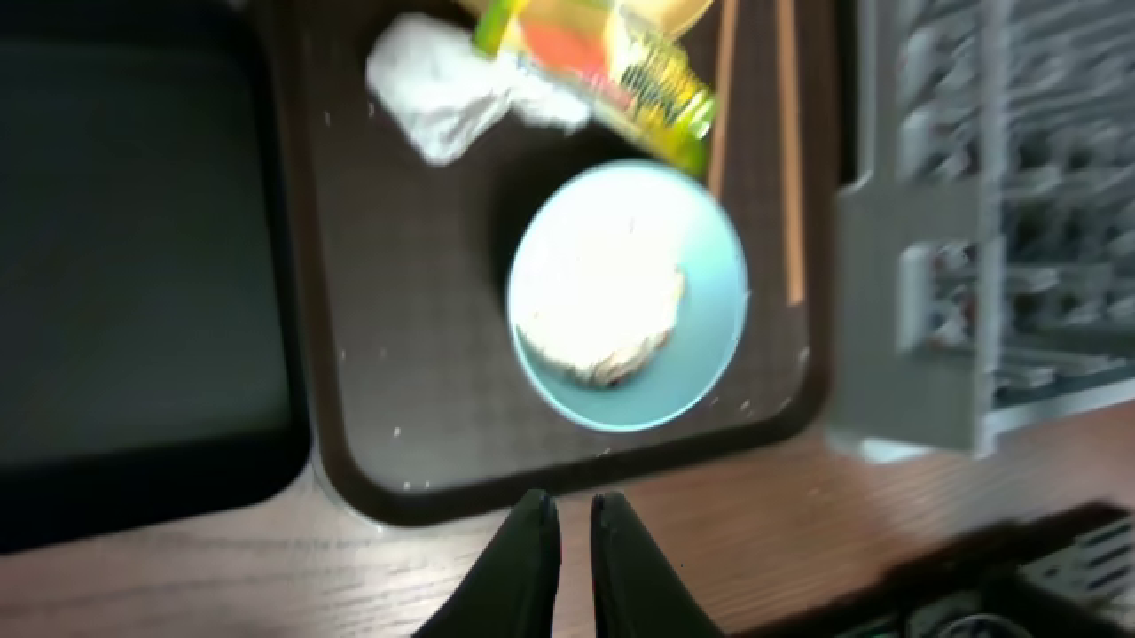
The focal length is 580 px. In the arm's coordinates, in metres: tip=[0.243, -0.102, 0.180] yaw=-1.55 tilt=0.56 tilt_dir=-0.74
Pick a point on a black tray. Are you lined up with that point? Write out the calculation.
Black tray: pixel (123, 266)
Going straight down, the gripper lands at: (411, 369)
Gap right in the picture ≈ -0.109 m
Gap up in the picture ≈ 0.044 m
Picture right, in the arm's axes = (cos(yaw), sin(yaw)) = (cos(-1.55), sin(-1.55)) = (0.021, -1.000)
Picture up, in the arm's axes = (-sin(yaw), cos(yaw)) = (1.000, 0.021)
Move = gap right × picture right + gap up × picture up = -0.109 × (0.021, -1.000) + 0.044 × (1.000, 0.021) = (0.042, 0.110) m
Target = tip + move = (0.243, -0.102) + (0.042, 0.110) = (0.285, 0.008) m
Length of the move = √(0.042² + 0.110²) = 0.118 m
Lined up (within 0.02 m)? 0.118 ≥ 0.02, so no
